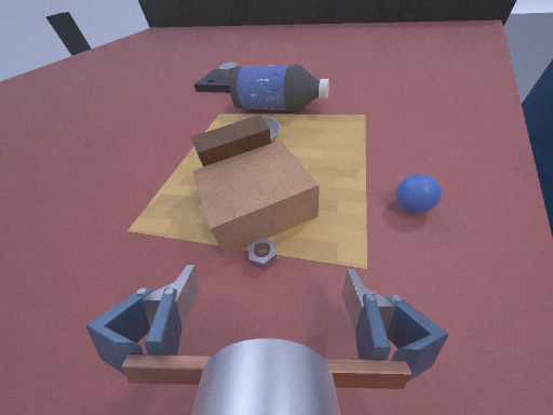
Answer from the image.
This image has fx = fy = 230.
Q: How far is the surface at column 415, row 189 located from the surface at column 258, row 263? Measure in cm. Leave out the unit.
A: 16.3
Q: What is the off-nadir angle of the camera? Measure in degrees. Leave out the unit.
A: 42
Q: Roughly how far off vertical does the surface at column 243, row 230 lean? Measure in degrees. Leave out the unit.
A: 0
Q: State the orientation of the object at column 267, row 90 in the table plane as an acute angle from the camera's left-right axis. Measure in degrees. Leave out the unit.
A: 17
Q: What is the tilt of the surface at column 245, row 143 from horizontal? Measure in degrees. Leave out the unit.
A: 78
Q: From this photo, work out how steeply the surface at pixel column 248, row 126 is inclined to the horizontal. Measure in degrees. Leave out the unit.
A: 13
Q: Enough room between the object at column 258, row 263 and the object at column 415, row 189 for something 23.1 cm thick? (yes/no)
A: no
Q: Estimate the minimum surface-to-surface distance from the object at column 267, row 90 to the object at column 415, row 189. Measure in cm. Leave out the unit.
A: 20.9
